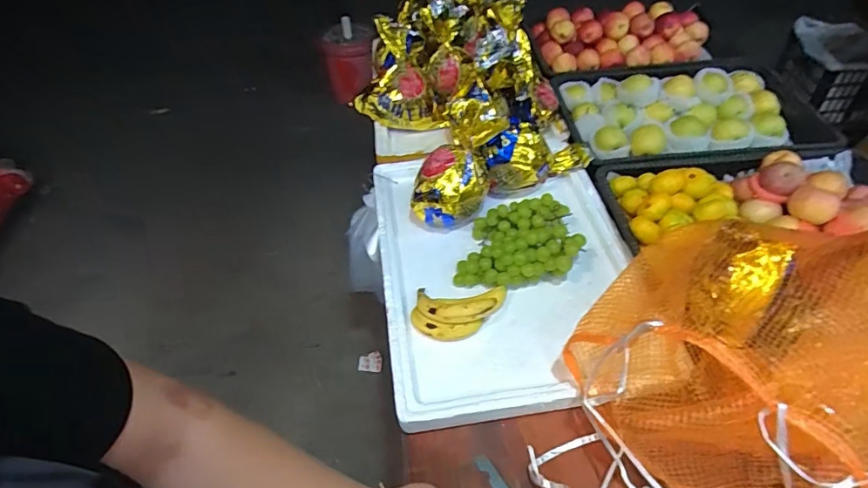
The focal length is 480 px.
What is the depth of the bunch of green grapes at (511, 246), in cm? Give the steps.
Opposite edges: (455, 267), (585, 238)
Physical size ≈ 24.3 cm
Size in the image = √((585 − 455)² + (267 − 238)²) = 133 px
Distance from the camera = focal length × physical size ÷ size in the image = 480 × 24.3 ÷ 133 = 87.7 cm
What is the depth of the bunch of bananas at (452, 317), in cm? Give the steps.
Opposite edges: (411, 310), (499, 308)
Physical size ≈ 14.6 cm
Size in the image = √((499 − 411)² + (310 − 308)²) = 88 px
Distance from the camera = focal length × physical size ÷ size in the image = 480 × 14.6 ÷ 88 = 79.6 cm
